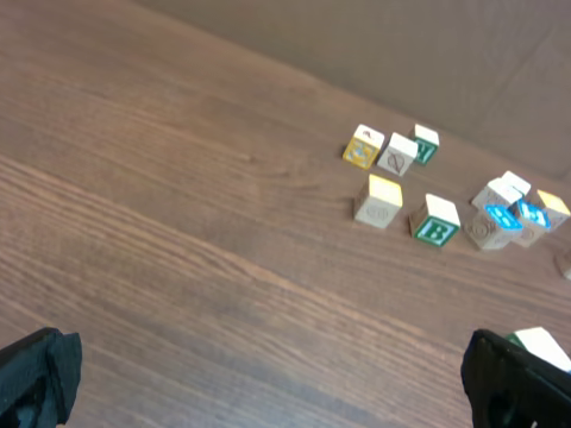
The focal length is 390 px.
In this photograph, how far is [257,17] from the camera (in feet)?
1.851

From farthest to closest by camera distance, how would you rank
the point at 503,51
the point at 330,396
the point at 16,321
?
the point at 503,51
the point at 330,396
the point at 16,321

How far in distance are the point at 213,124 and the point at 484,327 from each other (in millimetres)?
299

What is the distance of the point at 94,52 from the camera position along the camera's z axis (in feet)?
1.350

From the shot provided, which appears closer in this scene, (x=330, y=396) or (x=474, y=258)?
(x=330, y=396)

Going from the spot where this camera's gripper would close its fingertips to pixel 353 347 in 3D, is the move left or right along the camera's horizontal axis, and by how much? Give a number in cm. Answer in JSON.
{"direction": "right", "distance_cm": 5.2}

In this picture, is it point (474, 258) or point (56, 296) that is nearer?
point (56, 296)

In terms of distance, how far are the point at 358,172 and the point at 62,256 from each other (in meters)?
0.292

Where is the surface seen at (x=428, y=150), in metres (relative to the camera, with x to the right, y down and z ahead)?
(0.166, -0.074, 0.463)

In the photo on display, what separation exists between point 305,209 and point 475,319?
160 millimetres

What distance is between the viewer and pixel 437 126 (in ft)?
1.936

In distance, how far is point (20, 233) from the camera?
226 mm

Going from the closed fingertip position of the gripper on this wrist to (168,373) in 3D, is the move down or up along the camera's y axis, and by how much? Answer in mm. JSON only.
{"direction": "down", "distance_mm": 51}

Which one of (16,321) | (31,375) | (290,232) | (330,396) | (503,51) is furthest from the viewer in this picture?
(503,51)

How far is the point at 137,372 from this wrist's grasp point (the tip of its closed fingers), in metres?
0.130

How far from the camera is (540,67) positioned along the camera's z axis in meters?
0.512

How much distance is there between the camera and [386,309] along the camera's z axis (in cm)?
28.6

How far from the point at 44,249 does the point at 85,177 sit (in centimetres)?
7.1

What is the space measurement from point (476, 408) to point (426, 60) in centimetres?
53.7

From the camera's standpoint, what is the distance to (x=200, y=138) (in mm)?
362

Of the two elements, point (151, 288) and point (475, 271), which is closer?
point (151, 288)

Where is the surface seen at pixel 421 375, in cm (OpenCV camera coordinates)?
(8.8, 10.5, 25.6)

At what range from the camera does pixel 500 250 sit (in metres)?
0.396

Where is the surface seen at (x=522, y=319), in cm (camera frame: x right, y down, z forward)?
(19.6, 8.8, 33.3)

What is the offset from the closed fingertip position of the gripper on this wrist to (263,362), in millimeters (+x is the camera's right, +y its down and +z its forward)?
(-5, 52, 129)

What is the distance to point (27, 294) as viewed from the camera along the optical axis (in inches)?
7.93

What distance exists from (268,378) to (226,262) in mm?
83
